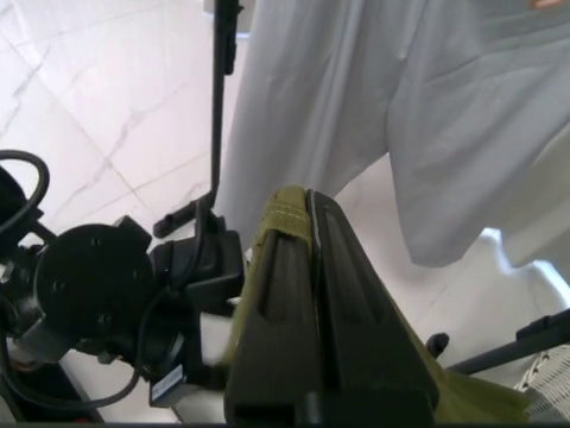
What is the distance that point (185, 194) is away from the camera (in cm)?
115.1

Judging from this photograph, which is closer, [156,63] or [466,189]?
[466,189]

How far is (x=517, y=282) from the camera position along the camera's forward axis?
3.871 ft

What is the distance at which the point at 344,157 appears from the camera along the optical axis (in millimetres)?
595

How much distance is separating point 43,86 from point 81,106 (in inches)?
6.57

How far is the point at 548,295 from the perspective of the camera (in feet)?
3.837

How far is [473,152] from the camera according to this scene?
554 mm

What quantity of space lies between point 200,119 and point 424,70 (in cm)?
100.1

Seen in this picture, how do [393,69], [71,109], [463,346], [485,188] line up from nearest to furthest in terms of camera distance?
[393,69]
[485,188]
[463,346]
[71,109]

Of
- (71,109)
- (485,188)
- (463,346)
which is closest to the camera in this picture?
(485,188)

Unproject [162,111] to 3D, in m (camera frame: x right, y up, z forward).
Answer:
(-0.428, 0.358, 1.317)

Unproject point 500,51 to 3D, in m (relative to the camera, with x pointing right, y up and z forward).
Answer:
(0.249, 0.188, 0.446)

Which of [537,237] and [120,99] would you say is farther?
[120,99]

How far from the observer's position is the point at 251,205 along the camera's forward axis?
568 millimetres

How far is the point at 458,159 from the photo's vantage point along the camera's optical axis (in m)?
0.565

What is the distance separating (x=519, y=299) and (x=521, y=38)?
3.113 feet

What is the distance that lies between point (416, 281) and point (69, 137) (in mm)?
1151

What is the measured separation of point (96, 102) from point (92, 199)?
0.408 meters

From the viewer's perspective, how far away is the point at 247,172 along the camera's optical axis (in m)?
0.531

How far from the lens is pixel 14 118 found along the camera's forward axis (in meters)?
1.180

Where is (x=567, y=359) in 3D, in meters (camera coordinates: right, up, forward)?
(0.452, -0.233, 0.619)

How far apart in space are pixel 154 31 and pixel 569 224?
158.5 centimetres
